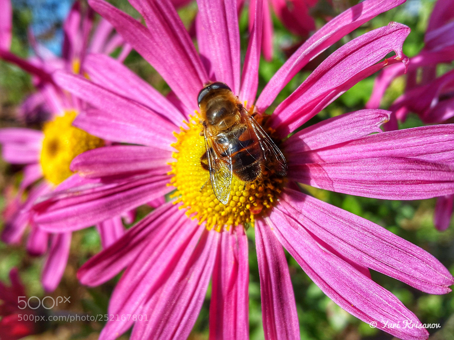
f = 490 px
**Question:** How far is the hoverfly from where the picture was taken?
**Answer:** 61mm

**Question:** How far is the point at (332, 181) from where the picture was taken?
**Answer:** 59mm

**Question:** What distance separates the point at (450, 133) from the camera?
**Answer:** 52mm

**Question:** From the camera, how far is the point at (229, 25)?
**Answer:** 64mm

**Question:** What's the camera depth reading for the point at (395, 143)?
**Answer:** 54mm

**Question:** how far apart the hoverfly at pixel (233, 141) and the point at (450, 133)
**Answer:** 25mm

